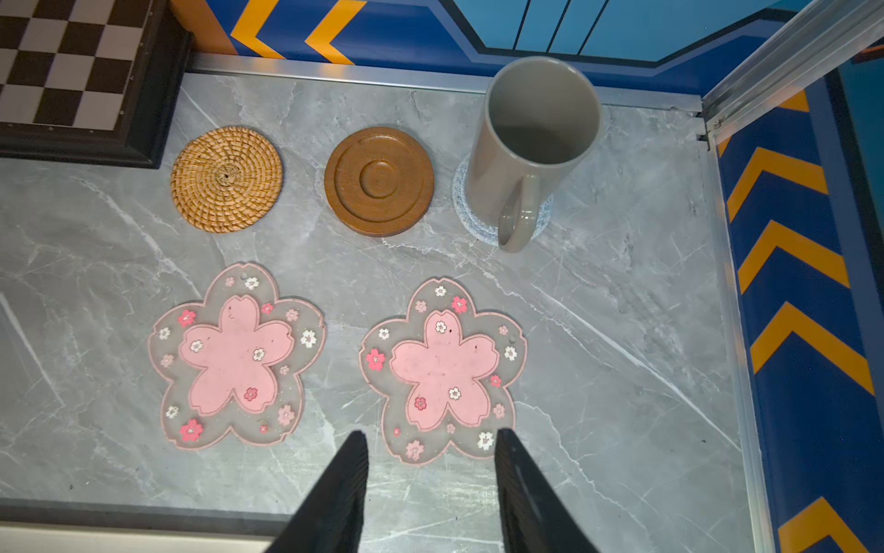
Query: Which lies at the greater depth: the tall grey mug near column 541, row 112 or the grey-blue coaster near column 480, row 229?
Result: Looks like the grey-blue coaster.
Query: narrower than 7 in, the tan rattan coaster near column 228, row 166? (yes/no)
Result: yes
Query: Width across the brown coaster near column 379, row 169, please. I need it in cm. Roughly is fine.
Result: Around 11 cm, I'd say.
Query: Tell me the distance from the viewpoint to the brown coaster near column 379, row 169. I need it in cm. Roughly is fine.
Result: I'd say 32 cm.
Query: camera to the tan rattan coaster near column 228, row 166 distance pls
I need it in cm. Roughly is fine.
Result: It's 31 cm away.
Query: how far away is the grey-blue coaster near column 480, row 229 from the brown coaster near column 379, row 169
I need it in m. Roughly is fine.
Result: It comes to 0.12 m.
